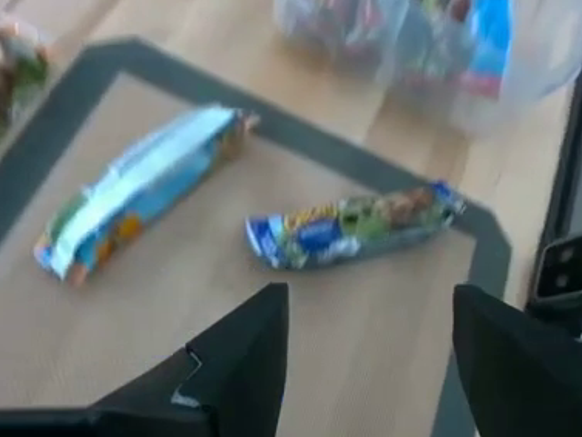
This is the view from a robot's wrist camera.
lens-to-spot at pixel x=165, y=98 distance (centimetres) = 30.4
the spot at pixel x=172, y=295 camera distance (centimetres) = 26.6
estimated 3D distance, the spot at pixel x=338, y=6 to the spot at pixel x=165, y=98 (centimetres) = 12.5
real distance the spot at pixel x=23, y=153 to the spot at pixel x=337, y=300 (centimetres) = 18.7
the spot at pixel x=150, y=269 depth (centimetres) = 26.9
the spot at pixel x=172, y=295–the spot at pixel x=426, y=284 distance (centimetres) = 15.0
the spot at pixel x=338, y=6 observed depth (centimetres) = 32.1
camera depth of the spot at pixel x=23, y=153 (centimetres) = 27.4
